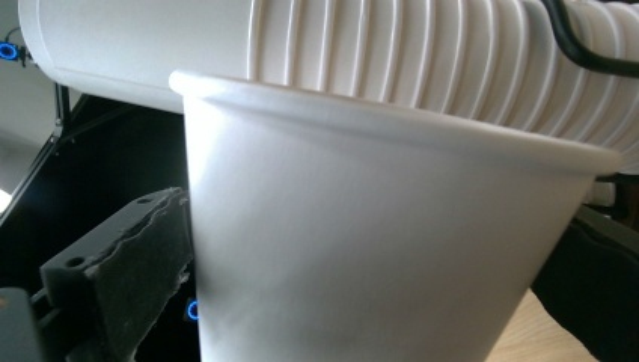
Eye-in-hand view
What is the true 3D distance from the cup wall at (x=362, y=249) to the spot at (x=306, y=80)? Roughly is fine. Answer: Around 11 cm, point to point.
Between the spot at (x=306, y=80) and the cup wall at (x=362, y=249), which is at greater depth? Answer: The spot at (x=306, y=80) is the farther one.
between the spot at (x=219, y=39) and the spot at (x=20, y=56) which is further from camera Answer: Probably the spot at (x=20, y=56).
